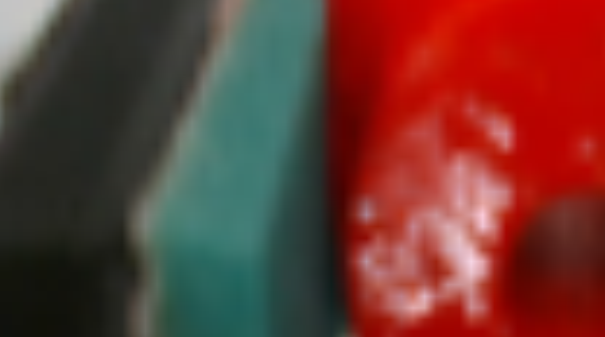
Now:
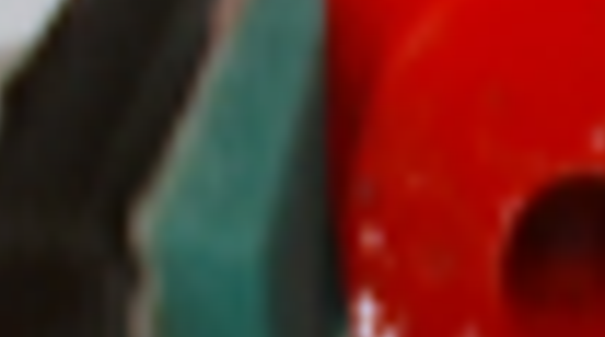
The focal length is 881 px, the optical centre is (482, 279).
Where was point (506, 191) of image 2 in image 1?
moved
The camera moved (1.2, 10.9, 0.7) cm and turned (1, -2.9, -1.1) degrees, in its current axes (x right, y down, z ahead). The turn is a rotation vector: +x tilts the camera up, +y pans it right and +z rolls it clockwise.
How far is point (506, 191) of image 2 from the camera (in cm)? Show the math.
In image 1: it moved, so can't triangulate
Depth ≈ 8.9 cm
